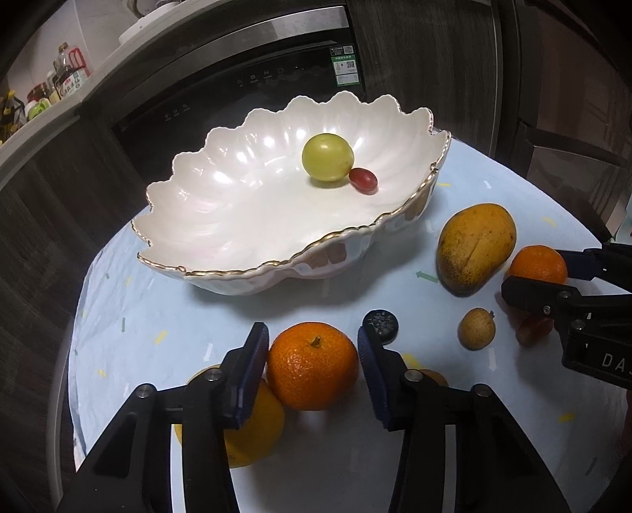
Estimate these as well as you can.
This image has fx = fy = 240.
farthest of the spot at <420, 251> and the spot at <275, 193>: the spot at <275, 193>
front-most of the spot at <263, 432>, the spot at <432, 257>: the spot at <263, 432>
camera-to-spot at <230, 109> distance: 16 inches
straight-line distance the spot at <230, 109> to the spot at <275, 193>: 13 inches
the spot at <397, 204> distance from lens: 7 inches
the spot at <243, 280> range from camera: 4 inches
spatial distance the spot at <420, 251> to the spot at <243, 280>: 5 inches
